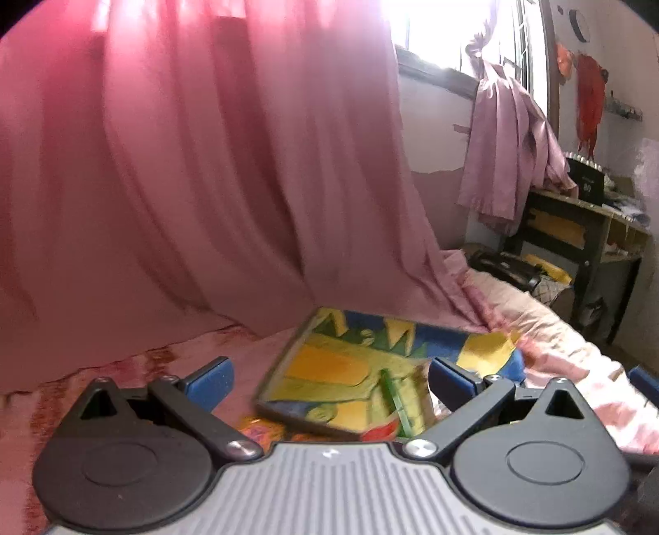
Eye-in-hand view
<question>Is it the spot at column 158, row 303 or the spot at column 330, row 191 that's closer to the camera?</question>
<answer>spot at column 158, row 303</answer>
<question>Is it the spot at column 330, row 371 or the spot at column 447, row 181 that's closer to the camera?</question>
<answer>spot at column 330, row 371</answer>
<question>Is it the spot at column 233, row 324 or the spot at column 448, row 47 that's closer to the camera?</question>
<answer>spot at column 233, row 324</answer>
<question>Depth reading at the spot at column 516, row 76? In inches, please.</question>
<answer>31.6</answer>
